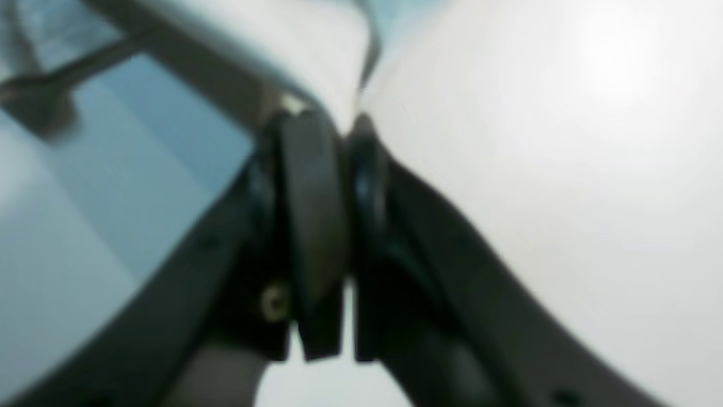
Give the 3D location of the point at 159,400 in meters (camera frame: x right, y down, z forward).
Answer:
(-0.021, 0.020, 0.059)

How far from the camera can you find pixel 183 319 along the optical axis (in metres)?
0.070

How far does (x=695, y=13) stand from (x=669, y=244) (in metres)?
0.071

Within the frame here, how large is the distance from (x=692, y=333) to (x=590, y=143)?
0.070 metres

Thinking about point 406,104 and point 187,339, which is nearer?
point 187,339

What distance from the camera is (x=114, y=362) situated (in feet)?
0.207

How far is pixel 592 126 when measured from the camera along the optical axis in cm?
17.7

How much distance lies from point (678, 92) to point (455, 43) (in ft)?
0.238

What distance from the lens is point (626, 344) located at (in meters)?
0.184

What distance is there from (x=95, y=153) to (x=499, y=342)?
113 millimetres

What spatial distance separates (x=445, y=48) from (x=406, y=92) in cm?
1.7

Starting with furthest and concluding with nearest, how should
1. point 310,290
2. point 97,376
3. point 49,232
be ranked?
point 49,232, point 310,290, point 97,376

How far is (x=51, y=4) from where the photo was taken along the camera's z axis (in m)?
0.135

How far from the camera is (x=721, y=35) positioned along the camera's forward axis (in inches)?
7.22

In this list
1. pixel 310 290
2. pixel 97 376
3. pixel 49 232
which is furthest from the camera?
pixel 49 232

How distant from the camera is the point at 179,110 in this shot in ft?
0.470

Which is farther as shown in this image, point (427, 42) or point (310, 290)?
point (427, 42)

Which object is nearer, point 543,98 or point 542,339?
point 542,339

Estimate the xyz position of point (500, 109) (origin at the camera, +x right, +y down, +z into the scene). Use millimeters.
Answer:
(40, -27, 171)

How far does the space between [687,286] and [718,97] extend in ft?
0.195

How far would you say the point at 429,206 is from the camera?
0.303 feet

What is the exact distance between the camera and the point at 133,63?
140mm

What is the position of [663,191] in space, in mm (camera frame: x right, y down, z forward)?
(92, -4, 183)
